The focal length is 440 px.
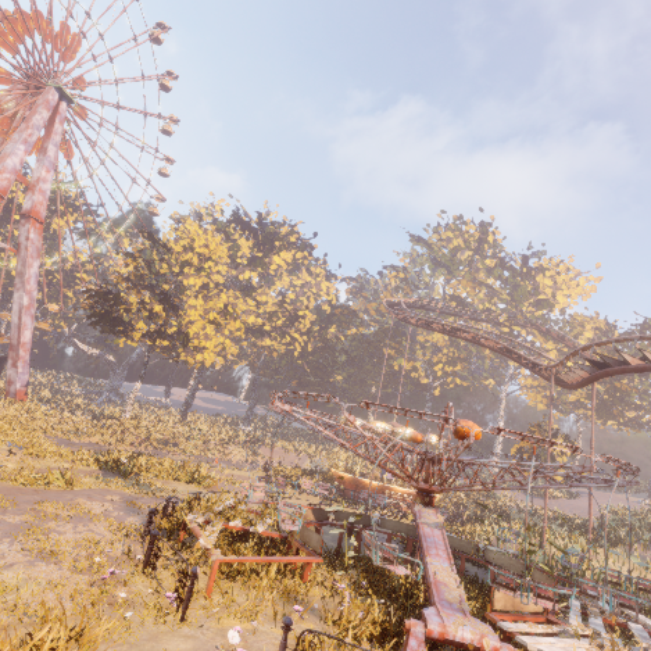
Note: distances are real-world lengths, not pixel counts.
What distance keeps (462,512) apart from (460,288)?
1965 inches

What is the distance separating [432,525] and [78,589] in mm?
7769

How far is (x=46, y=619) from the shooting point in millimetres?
6102

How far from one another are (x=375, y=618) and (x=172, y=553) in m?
4.77

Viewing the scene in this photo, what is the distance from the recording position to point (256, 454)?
47.7 m

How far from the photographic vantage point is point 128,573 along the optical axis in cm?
869

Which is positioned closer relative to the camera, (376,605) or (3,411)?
(376,605)

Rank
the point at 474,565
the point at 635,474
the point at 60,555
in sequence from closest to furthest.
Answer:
the point at 60,555 < the point at 635,474 < the point at 474,565

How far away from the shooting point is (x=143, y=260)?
41.9m

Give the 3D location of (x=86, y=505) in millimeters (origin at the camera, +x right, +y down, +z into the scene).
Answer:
(-6517, 4862, 12825)

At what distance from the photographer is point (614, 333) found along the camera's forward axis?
6192 cm

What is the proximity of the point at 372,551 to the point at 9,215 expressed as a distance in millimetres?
68425

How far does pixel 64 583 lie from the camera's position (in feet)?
25.6

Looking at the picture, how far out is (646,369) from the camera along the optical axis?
17.7 m

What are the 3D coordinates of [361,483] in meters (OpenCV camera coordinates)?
(2.45, 10.33, 30.53)

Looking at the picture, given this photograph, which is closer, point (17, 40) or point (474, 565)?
point (474, 565)

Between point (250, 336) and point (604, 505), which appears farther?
point (250, 336)

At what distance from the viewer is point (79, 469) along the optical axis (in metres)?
18.6

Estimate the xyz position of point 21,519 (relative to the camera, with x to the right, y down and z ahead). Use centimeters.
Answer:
(-675, 426, 1049)

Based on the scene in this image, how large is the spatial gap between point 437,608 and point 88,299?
35150mm

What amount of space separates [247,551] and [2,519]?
544 cm

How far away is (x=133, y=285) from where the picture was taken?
4316 centimetres

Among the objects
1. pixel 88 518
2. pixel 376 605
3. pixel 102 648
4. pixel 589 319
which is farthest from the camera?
pixel 589 319
